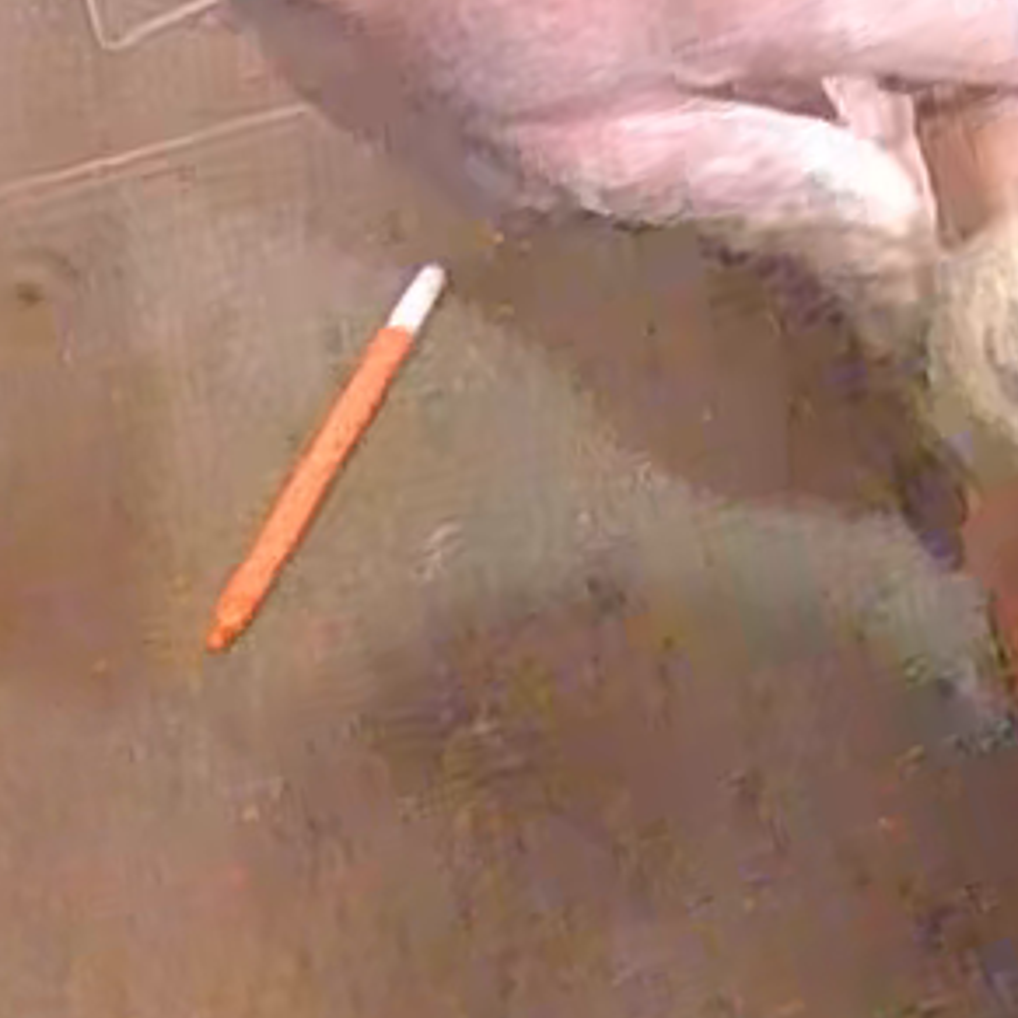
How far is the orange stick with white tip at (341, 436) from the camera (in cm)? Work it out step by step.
Edge pixels: (439, 265), (211, 653)
Real size: about 12.6 cm
Apparent size = sqrt((439 - 211)^2 + (653 - 265)^2) = 450 px
Focal length: about 2200 px
Distance = focal length * real size / apparent size = 2200 * 12.6 / 450 = 61.6 cm
